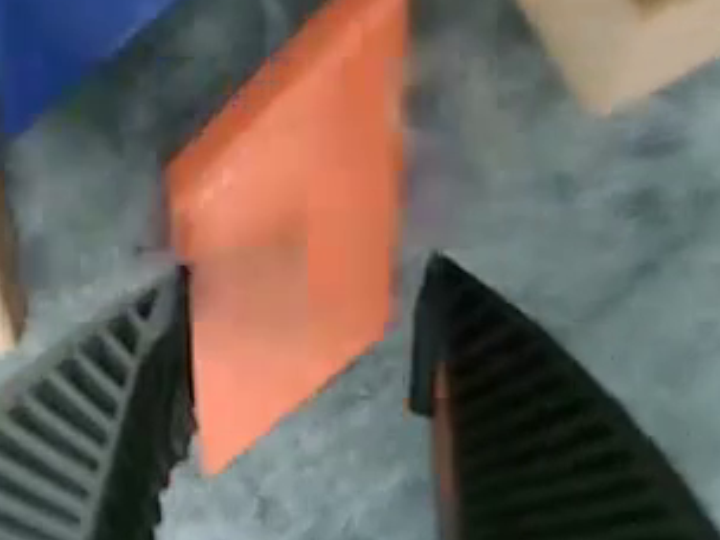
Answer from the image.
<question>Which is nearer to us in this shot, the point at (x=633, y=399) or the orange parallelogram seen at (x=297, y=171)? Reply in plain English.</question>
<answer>Checking the point at (x=633, y=399) against the orange parallelogram seen at (x=297, y=171), the one with less depth is the orange parallelogram seen at (x=297, y=171).</answer>
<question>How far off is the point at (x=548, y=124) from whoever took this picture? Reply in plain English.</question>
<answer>Measured from the camera, the point at (x=548, y=124) is 5.0 in away.</answer>
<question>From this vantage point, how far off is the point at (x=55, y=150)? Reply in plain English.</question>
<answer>The estimated depth of the point at (x=55, y=150) from the camera is 4.7 in.</answer>
